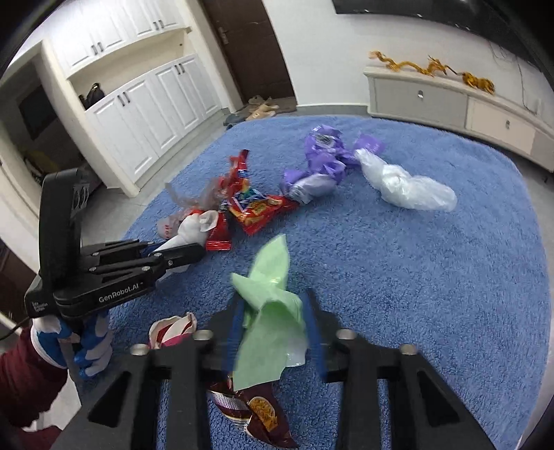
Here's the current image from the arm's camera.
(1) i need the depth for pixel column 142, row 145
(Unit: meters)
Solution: roughly 1.597 meters
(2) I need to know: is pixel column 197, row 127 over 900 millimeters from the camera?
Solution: yes
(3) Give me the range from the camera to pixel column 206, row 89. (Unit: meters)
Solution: roughly 1.959 meters
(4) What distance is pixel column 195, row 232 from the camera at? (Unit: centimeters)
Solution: roughly 18.2 centimeters
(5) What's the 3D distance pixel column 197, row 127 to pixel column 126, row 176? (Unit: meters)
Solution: roughly 1.002 meters
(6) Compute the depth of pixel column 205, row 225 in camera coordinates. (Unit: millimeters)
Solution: roughly 184 millimeters
